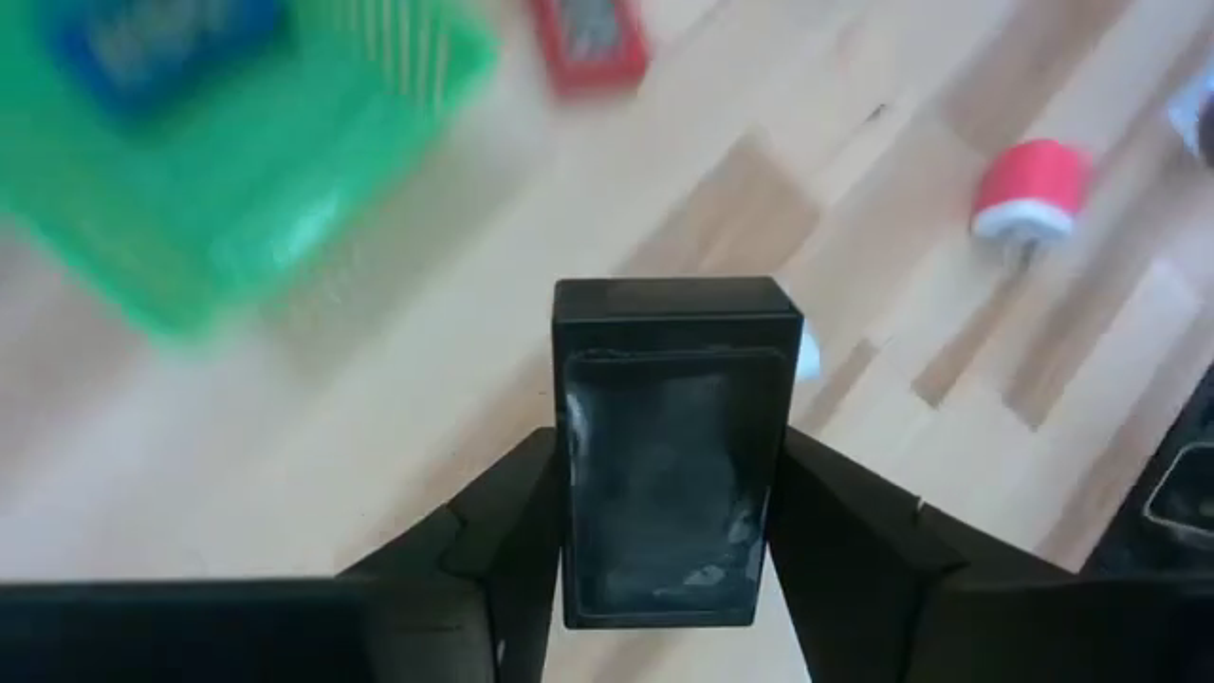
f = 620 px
grip width for the black rectangular block = 3.2 centimeters
the black rectangular block depth (from camera) = 8.8 centimeters
